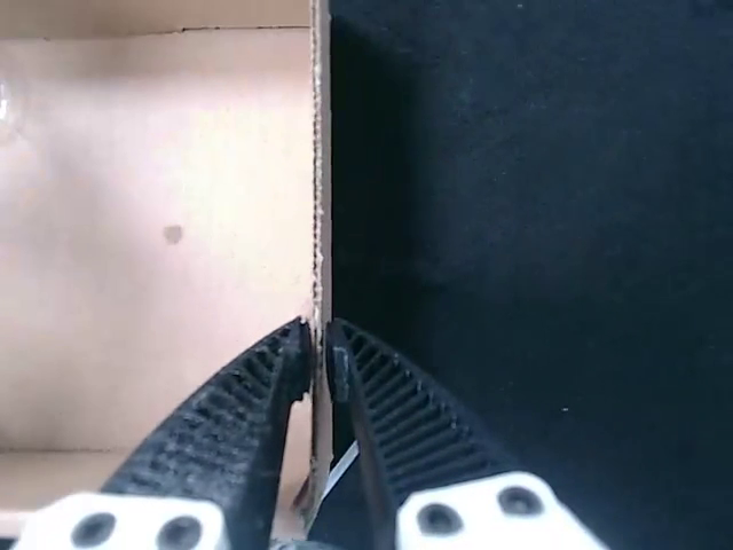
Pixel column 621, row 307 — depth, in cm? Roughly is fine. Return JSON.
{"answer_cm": 15}
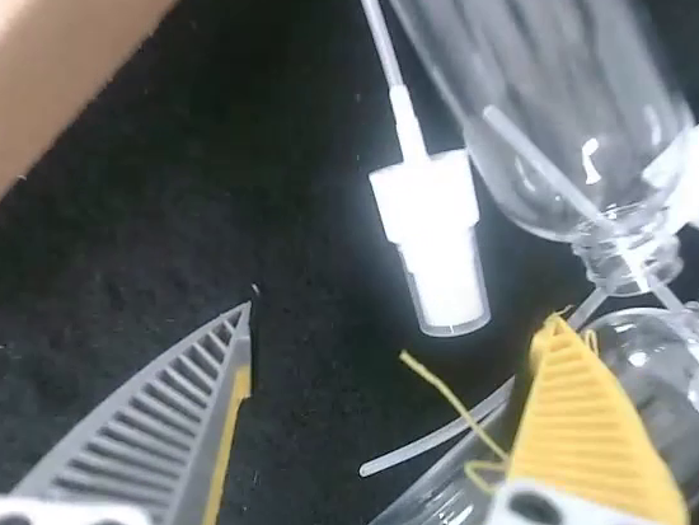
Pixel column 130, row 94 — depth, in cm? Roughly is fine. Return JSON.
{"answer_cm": 14}
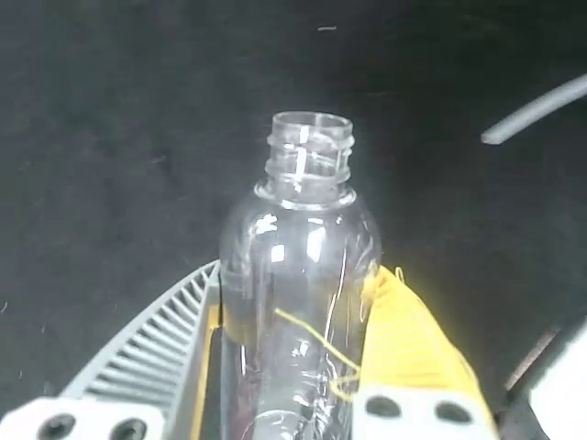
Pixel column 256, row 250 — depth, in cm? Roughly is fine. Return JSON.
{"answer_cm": 11}
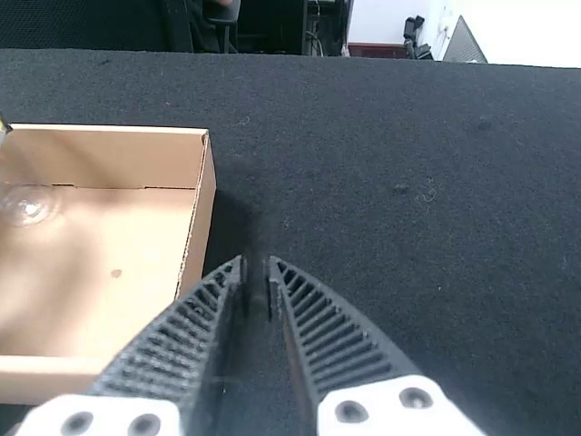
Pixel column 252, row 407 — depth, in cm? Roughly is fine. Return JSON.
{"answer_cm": 20}
